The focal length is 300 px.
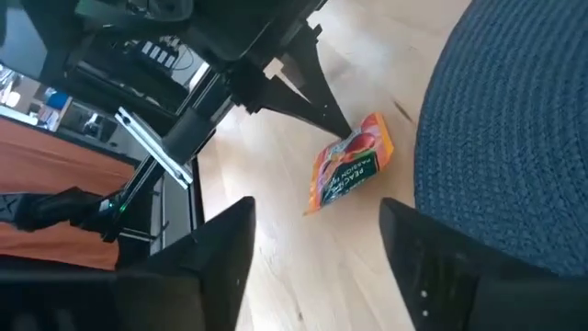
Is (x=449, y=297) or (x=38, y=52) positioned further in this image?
(x=38, y=52)

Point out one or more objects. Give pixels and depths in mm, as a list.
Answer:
- sachet (349, 170): 191 mm

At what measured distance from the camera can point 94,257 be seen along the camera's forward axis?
1.959m

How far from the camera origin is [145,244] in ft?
8.061

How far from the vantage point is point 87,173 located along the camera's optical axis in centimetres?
241.3

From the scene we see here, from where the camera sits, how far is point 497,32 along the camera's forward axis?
170mm

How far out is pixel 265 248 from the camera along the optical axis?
24.7 cm

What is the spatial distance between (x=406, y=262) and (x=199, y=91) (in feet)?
1.502

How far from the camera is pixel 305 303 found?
19.7 cm

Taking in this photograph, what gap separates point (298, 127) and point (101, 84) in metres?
0.299

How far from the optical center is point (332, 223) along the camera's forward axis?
207 millimetres

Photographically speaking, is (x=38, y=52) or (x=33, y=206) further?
(x=33, y=206)

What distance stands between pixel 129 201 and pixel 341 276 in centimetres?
47.4

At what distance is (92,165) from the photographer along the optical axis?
2518mm

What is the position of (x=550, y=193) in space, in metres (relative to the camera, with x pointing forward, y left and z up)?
(0.125, -0.108, -0.012)

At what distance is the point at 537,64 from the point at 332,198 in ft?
0.422

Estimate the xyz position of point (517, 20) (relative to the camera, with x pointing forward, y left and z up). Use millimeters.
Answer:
(164, -124, 80)

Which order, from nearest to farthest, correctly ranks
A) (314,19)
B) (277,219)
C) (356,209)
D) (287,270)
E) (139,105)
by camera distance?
(356,209) < (287,270) < (277,219) < (314,19) < (139,105)
